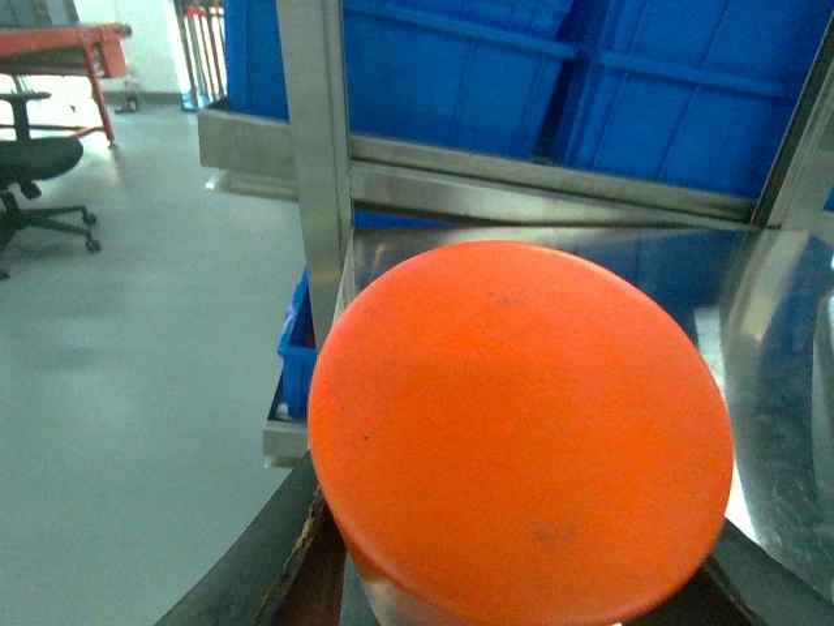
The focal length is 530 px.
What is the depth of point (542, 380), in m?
0.062
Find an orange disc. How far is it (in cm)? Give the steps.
Position in the image: (523, 446)
Opposite edges: (310, 433), (730, 433)
Apparent size = 730 − 310 = 420 px
Real size ≈ 5.1 cm
Depth = focal length × real size ÷ apparent size = 530 × 5.1 ÷ 420 = 6.4 cm
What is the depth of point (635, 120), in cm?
71.3
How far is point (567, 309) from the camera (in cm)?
6.4
